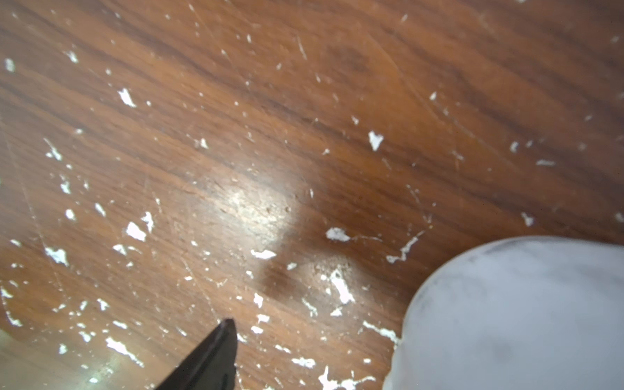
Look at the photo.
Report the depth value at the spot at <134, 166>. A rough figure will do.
~10 centimetres
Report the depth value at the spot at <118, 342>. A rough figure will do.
~14 centimetres
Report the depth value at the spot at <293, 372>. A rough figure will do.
~12 centimetres
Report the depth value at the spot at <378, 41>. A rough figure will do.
~7 centimetres
